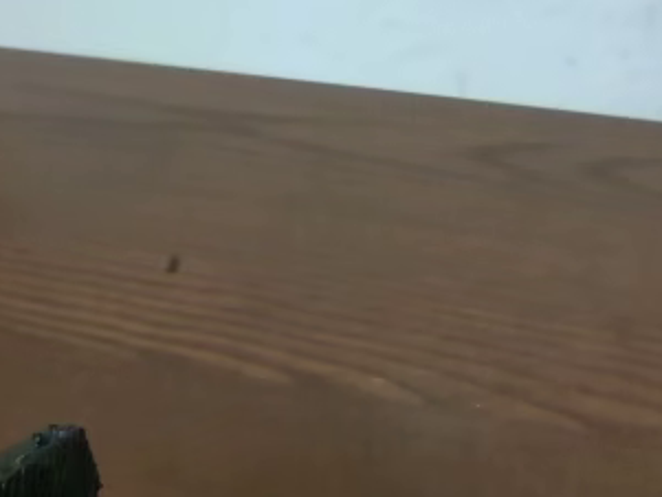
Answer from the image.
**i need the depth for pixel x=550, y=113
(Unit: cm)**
57.8

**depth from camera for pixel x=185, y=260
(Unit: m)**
0.423

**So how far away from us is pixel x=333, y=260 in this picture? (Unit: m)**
0.420

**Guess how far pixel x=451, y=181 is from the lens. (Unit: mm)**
490

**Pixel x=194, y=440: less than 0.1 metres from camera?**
No.

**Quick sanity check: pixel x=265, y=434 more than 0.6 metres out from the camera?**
No.

